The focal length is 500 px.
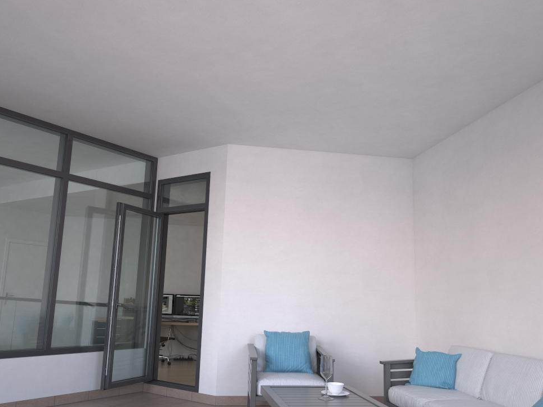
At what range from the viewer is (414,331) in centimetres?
580

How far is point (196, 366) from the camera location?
552 cm

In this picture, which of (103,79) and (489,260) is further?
(489,260)

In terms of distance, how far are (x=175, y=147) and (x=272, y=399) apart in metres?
3.57

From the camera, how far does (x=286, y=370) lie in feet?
16.3

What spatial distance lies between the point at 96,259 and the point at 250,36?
3378 mm

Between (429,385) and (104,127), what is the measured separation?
163 inches

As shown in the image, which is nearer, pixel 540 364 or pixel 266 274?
pixel 540 364

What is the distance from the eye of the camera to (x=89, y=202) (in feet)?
18.5

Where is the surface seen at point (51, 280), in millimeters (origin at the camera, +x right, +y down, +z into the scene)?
(-2289, 797, 5180)

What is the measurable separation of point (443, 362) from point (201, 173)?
3354 millimetres

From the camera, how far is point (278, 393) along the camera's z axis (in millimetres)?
3544

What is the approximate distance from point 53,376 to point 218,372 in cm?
167

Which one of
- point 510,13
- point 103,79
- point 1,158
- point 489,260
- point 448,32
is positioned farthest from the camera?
point 1,158

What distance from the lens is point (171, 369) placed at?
8.52 m

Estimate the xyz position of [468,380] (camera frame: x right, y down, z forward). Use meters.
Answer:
(1.65, 1.48, 4.17)

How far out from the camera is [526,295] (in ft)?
13.1

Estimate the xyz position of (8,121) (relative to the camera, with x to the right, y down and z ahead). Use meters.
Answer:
(-2.61, -0.81, 4.96)

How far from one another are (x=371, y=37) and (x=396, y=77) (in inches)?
26.8

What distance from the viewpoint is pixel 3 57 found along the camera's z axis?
12.6ft

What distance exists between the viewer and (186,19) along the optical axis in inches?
128

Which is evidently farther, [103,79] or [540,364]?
[103,79]

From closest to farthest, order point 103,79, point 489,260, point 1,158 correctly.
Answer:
point 103,79, point 489,260, point 1,158
